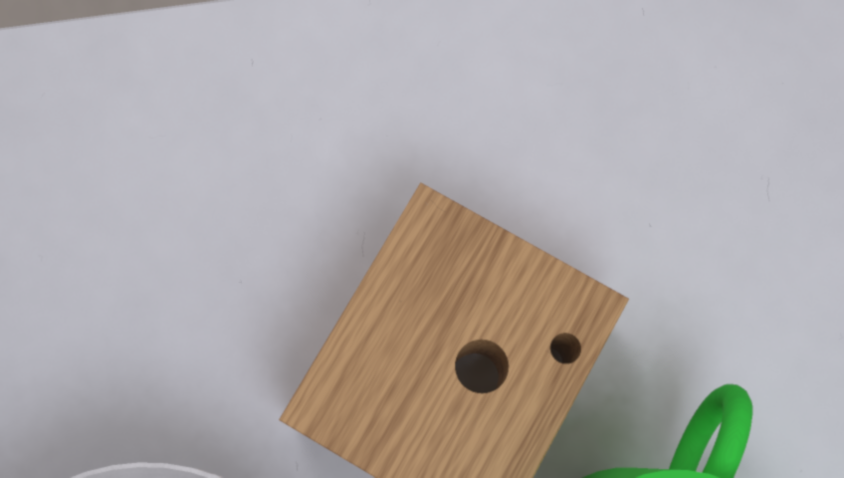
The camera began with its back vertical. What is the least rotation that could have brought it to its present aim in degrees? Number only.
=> 78
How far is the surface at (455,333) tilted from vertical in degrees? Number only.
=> 90
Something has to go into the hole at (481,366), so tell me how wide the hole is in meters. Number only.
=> 0.020
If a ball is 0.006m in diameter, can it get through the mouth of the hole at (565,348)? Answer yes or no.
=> Yes
